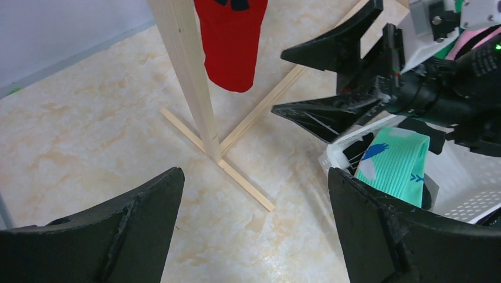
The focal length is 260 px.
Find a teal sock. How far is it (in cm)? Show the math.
Position in the image: (390, 170)
Endpoints: (368, 148), (423, 171)
Span in pixels = sqrt((423 - 368)^2 + (171 - 148)^2) = 60 px
True span ≈ 9.9 cm
Distance = focal length * true span / span in pixels = 260 * 9.9 / 60 = 42.9 cm
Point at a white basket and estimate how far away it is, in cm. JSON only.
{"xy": [463, 171], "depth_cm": 50.1}
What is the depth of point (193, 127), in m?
0.49
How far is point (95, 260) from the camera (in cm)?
6.8
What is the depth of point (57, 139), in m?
0.46
